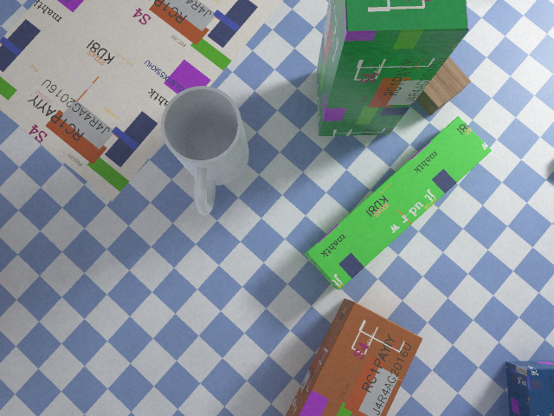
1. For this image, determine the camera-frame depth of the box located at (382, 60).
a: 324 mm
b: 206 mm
a: 324 mm
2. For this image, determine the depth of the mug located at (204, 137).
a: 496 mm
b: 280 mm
a: 496 mm
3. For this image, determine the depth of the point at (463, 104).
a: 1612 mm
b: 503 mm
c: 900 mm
b: 503 mm
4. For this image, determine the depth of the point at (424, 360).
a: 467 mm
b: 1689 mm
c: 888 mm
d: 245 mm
a: 467 mm
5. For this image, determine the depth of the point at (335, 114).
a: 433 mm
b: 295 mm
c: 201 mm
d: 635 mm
a: 433 mm
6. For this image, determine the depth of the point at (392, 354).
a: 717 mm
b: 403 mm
b: 403 mm
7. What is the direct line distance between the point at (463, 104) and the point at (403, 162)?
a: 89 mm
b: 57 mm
a: 89 mm
